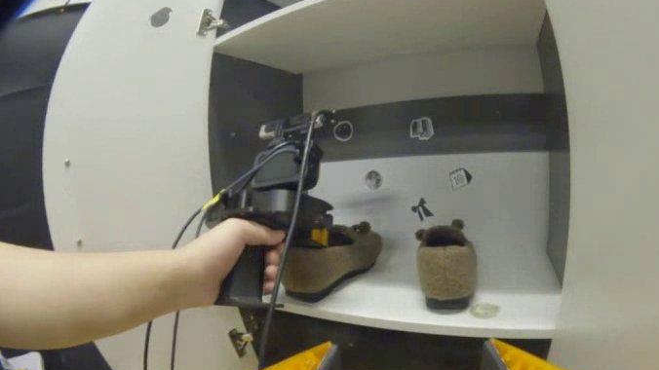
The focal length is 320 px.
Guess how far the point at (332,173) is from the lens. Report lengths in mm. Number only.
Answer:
659
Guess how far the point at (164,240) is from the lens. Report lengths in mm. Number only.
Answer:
390
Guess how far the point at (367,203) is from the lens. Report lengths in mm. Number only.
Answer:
619
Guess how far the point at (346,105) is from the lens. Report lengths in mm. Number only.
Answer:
638
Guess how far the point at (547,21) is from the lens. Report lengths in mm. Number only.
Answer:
315
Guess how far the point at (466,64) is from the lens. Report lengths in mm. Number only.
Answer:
505
